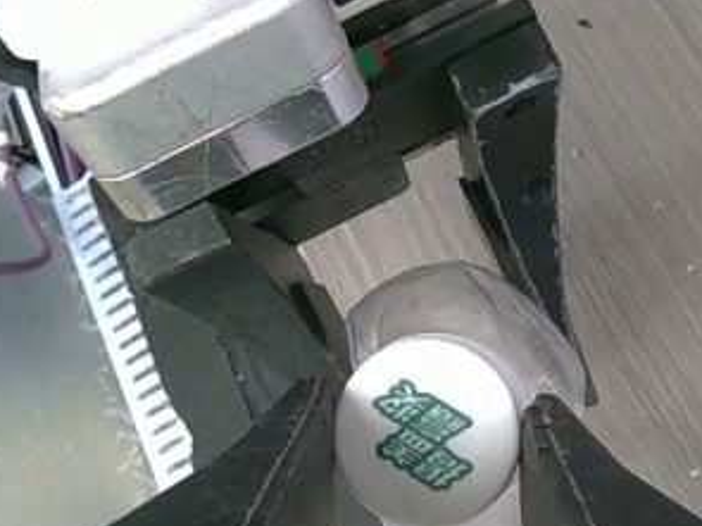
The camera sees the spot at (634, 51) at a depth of 456 mm.
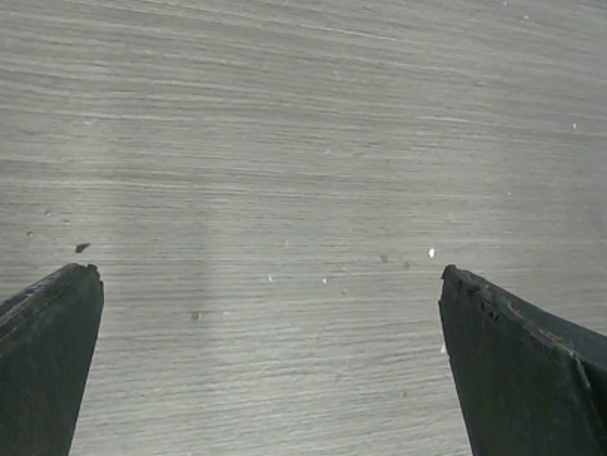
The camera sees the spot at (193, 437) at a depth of 303 mm.
